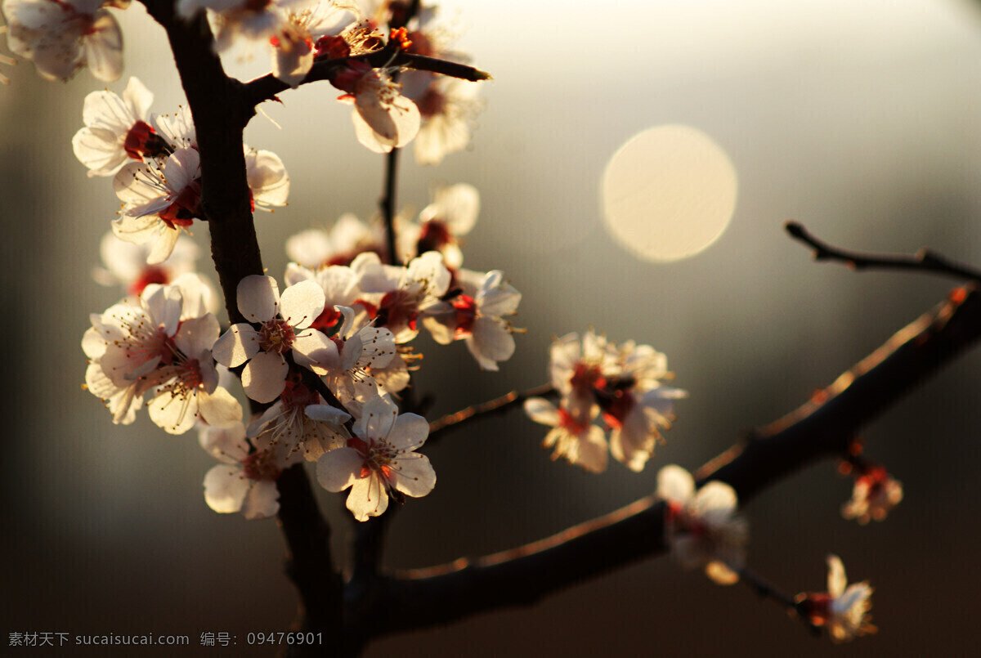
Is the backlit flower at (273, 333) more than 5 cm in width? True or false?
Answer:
False.
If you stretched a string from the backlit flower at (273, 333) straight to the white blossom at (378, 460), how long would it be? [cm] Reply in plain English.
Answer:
A straight line from the backlit flower at (273, 333) to the white blossom at (378, 460) would be 3.2 cm long.
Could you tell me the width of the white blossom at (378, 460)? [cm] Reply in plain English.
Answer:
Edge to edge, the white blossom at (378, 460) spans 2.3 cm.
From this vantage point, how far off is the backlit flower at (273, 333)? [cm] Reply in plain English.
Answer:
As far as I can tell, the backlit flower at (273, 333) is 16.0 cm from the camera.
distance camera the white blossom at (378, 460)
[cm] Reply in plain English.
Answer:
The distance from the camera to the white blossom at (378, 460) is 16.9 cm.
